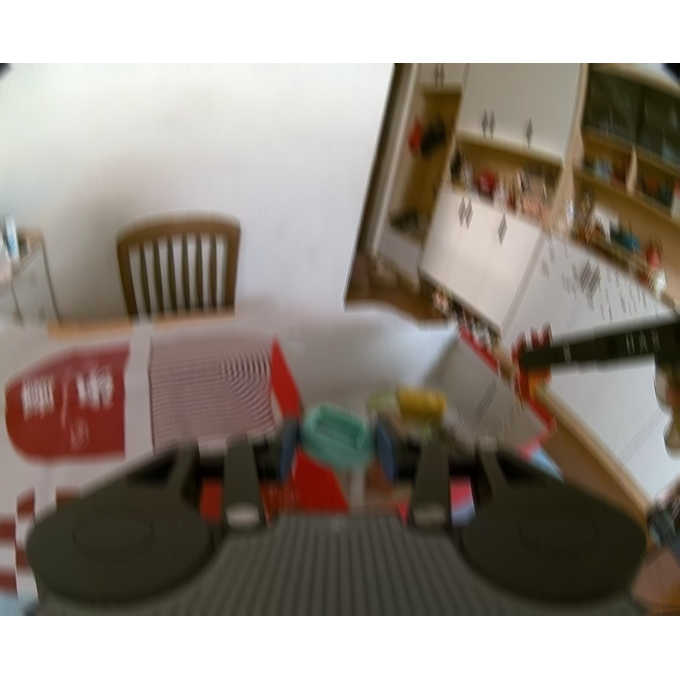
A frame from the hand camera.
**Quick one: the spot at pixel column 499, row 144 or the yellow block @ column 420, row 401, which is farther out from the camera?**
spot at pixel column 499, row 144

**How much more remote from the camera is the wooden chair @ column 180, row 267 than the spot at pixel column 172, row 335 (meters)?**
0.582

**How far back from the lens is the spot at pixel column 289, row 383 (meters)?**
0.300

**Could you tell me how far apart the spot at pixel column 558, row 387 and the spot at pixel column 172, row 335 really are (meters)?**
2.084

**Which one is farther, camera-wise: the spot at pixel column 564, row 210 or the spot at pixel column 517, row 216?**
spot at pixel column 517, row 216

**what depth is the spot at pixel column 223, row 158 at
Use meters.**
0.916

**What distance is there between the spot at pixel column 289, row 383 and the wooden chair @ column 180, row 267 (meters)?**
0.989

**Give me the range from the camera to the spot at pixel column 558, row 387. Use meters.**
1.668

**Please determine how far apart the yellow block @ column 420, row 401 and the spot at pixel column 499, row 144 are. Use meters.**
2.278

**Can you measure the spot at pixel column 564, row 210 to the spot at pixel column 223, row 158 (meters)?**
1.971

